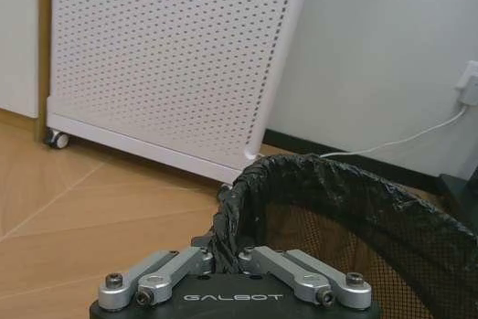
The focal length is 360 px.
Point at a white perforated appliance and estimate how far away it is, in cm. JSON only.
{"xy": [172, 27], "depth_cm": 77.7}
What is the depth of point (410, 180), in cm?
122.1
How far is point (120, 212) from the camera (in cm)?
78.9
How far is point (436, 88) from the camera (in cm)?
110.3
